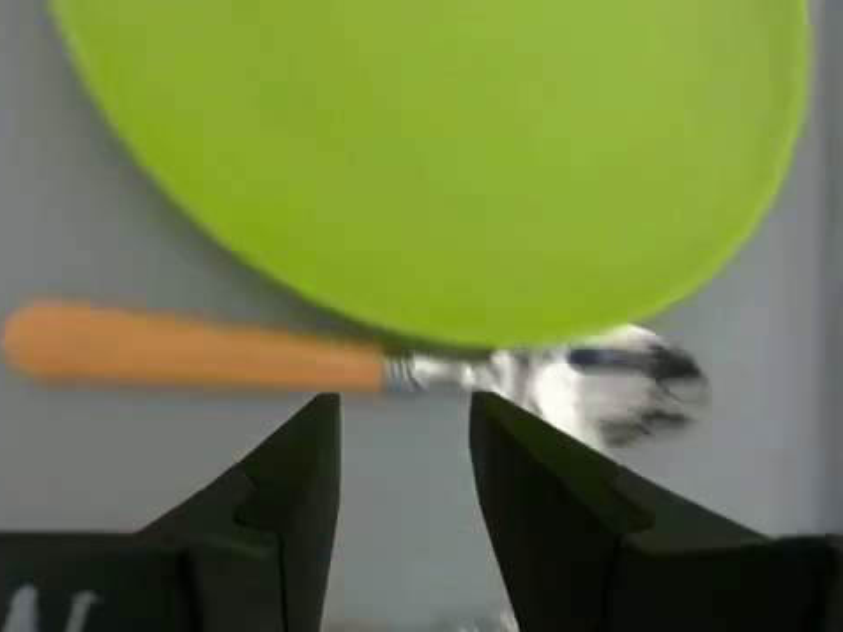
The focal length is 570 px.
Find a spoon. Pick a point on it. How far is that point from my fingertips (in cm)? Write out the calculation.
Where the fingertips would meet: pixel (402, 415), depth ≈ 10.9 cm
Spoon: pixel (614, 385), depth ≈ 18.6 cm
Forward = object depth − fingertip depth = 18.6 − 10.9 = 7.7 cm
Right of the fingertips ≈ 7.7 cm
Down from the fingertips ≈ 0.4 cm
Distance = √(forward² + right² + down²) = √(7.7² + 7.7² + 0.4²) = 10.9 cm
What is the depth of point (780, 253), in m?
0.210
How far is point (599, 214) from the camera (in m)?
0.176
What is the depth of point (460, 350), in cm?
17.4
